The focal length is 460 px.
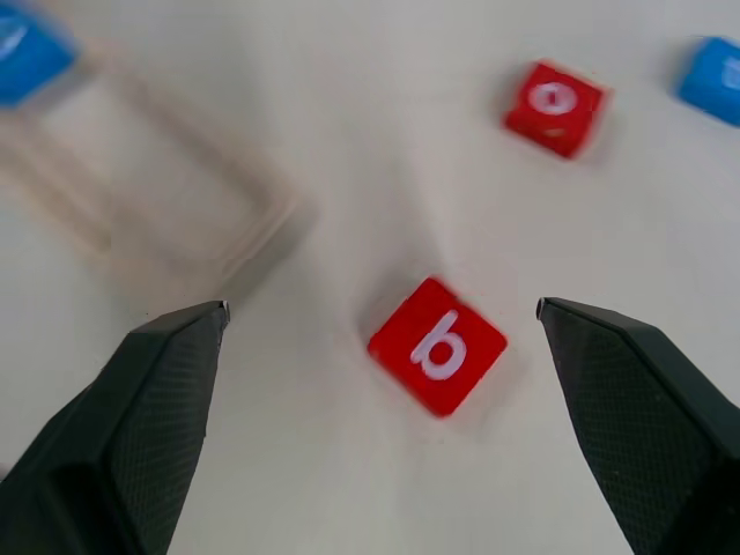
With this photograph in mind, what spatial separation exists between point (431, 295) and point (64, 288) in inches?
4.65

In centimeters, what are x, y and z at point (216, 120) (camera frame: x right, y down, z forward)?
(-5.5, -5.8, 17.0)

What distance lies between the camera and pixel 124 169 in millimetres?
161

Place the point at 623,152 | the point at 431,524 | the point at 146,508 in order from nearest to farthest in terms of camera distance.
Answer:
the point at 146,508 → the point at 431,524 → the point at 623,152

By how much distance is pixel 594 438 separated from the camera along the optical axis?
8.0 centimetres

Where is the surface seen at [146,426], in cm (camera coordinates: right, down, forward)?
(-3.1, 2.1, 6.4)

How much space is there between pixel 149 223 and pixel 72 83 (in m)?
0.07

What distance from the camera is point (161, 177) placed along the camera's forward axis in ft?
0.53

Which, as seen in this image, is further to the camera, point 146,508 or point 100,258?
point 100,258

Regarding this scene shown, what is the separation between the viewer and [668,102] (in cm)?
18.3

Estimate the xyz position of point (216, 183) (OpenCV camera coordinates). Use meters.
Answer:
(-0.052, -0.033, 0.161)

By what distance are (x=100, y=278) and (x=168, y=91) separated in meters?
0.08

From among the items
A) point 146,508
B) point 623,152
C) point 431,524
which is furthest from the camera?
point 623,152

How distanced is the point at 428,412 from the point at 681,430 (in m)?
0.08

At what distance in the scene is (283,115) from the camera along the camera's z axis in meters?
0.17

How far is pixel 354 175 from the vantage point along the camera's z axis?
6.54 inches

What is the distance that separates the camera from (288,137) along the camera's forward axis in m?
0.17

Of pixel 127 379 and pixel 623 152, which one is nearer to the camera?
pixel 127 379

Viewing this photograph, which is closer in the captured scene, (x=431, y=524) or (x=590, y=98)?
(x=431, y=524)

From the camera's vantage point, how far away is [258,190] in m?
0.16

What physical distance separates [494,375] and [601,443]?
64 millimetres

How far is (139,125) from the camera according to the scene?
6.59 inches

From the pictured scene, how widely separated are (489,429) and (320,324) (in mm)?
61
